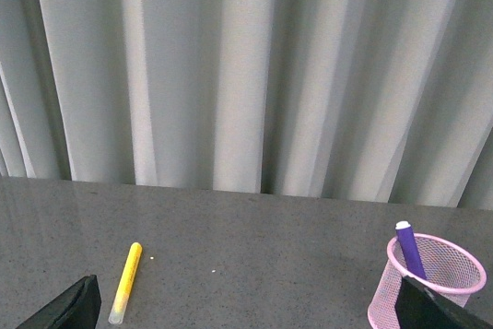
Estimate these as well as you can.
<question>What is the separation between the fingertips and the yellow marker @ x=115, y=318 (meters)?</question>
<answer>The fingertips are 0.33 meters from the yellow marker @ x=115, y=318.</answer>
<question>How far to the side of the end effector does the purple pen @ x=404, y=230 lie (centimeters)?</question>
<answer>Looks like 19 centimeters to the right.</answer>
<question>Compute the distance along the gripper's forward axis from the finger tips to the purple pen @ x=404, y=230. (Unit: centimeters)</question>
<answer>I'd say 24 centimeters.</answer>
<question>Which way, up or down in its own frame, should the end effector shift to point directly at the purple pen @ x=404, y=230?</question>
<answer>In gripper coordinates, pointing straight at the purple pen @ x=404, y=230 requires the gripper to move down.</answer>
